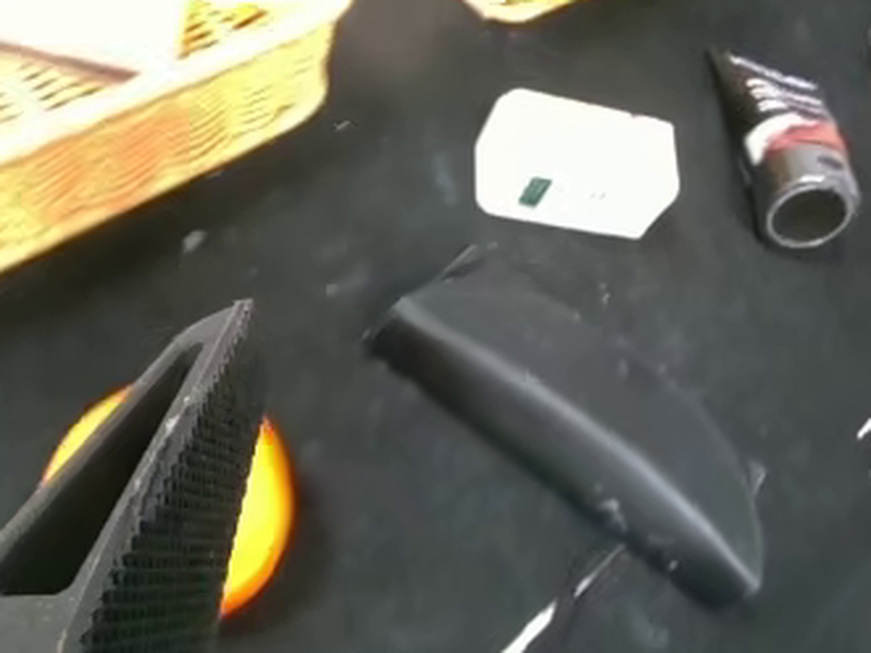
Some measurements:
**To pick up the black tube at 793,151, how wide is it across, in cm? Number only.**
5.1

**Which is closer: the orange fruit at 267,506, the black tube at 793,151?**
orange fruit

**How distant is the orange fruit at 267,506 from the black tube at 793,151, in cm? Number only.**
30.1

